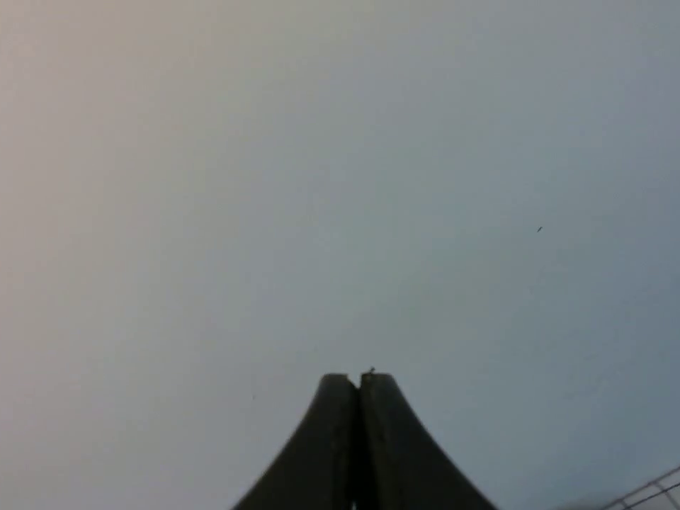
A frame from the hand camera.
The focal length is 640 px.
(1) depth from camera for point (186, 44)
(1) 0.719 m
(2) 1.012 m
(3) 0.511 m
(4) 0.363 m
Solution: (4)
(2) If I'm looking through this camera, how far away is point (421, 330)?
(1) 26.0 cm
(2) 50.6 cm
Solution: (2)
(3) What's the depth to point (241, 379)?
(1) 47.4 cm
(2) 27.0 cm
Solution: (1)
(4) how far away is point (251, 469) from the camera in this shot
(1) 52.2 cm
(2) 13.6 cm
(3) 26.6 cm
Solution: (1)
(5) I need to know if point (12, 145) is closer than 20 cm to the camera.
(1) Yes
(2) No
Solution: (2)
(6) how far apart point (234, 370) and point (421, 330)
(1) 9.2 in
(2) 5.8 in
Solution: (2)
